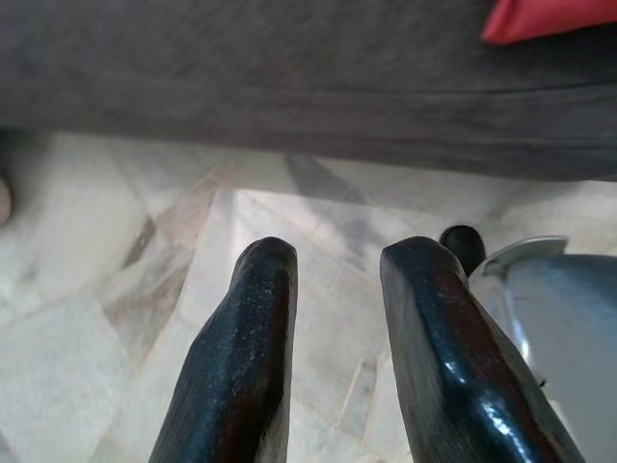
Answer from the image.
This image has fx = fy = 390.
is the spot at (255, 21) more distant from the lens than the marble floor at (87, 260)
1: Yes
2: No
2
Tell me the distance from the camera to the spot at (335, 58).
1: 206 millimetres
2: 418 millimetres
1
i need the depth for the spot at (362, 128)
1: 252 millimetres
2: 59 millimetres
3: 96 millimetres
4: 155 millimetres
1
I wonder if the spot at (116, 49) is further away from the camera than the spot at (150, 243).
1: Yes
2: No
2
ok so the spot at (36, 185) and the spot at (447, 287), which one is further away from the camera in this shot
1: the spot at (36, 185)
2: the spot at (447, 287)
1
What is the distance between the marble floor at (87, 260) and the spot at (116, 49), measured point to point?
1: 574 millimetres
2: 127 millimetres
3: 1221 millimetres
4: 270 millimetres
1
